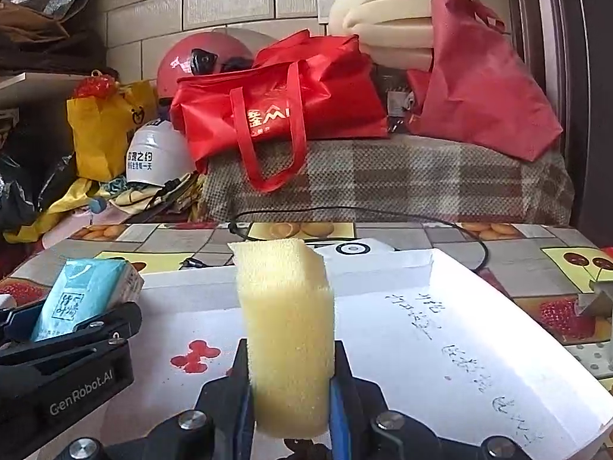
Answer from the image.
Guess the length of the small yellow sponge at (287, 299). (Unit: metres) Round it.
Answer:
About 0.06 meters.
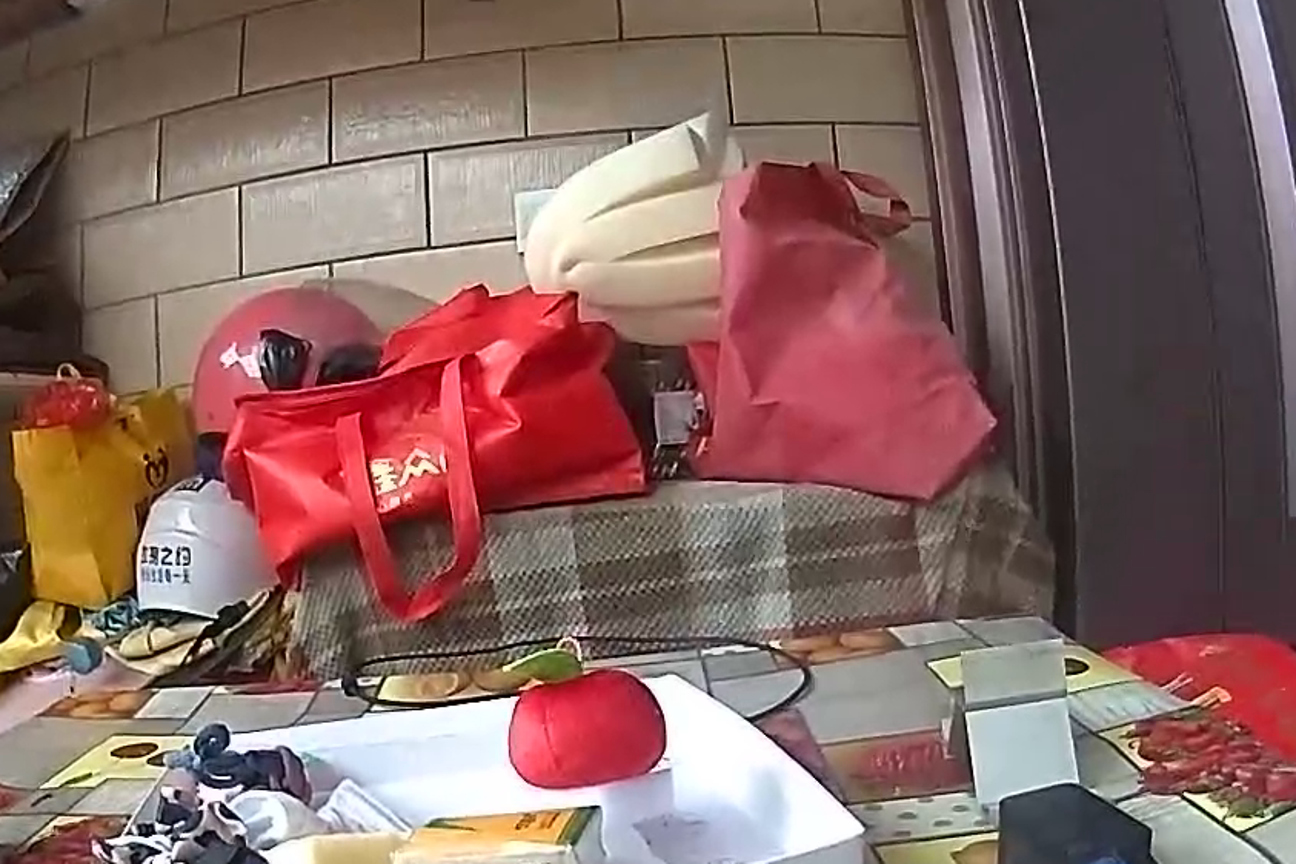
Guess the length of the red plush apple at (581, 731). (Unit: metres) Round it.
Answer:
About 0.07 meters.
